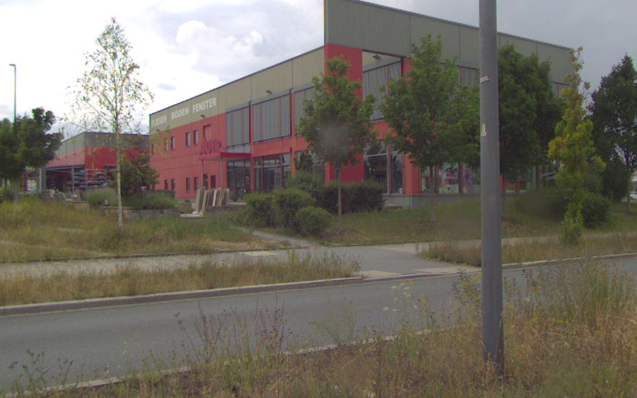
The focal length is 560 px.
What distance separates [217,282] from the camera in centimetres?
979

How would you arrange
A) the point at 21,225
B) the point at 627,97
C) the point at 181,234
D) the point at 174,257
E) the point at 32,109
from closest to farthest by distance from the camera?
the point at 174,257 < the point at 181,234 < the point at 21,225 < the point at 32,109 < the point at 627,97

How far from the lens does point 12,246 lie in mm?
13406

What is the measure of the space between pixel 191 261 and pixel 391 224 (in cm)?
1211

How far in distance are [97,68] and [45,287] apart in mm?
9934

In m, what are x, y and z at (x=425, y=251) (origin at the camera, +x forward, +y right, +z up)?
(15.47, 2.86, -1.35)

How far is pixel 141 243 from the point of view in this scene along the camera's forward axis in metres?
15.3

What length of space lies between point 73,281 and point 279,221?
12.5 meters

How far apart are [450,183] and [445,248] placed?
23.0m

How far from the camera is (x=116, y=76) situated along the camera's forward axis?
16751 millimetres

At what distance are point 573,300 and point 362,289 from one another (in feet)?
13.2

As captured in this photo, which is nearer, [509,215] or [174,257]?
[174,257]

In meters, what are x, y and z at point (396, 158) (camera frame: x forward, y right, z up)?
(37.68, 5.08, 2.60)

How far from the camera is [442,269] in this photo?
1266 centimetres

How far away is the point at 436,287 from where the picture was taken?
386 inches

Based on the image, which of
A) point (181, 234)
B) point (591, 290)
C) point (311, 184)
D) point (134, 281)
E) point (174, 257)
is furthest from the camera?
point (311, 184)

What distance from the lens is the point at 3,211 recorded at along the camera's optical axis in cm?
1904

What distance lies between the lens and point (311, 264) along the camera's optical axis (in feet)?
38.8

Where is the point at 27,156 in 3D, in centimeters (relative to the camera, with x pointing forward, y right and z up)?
(2949, -1597, 224)

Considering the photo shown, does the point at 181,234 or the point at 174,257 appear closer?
the point at 174,257

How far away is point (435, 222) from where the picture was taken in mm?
24283

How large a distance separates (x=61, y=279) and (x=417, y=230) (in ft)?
50.6
